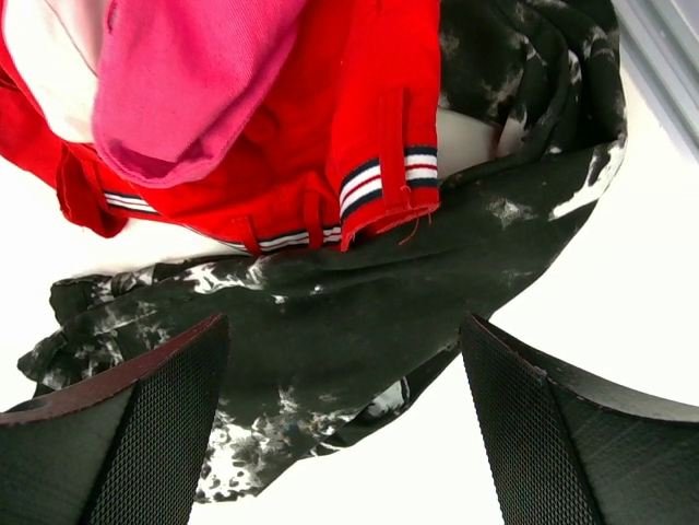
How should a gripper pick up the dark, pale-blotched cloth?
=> Pinch a loose fold of it and lift slowly, so that it doesn't drag the other fabrics along.
Need to know if the point at (x=335, y=365) is further from the camera than the point at (x=435, y=90).
=> Yes.
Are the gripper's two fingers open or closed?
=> The two fingers are open, with a gap between them.
Report the depth value at the spot at (x=360, y=328). I need it in centimetres. Round it.
=> 30
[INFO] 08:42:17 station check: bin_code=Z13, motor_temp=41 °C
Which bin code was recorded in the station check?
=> The recorded bin code was Z13.
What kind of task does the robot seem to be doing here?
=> Handling or sorting clothes
Which is nearer in depth, the point at (x=56, y=444) or the point at (x=305, y=127)?
=> point at (x=56, y=444)
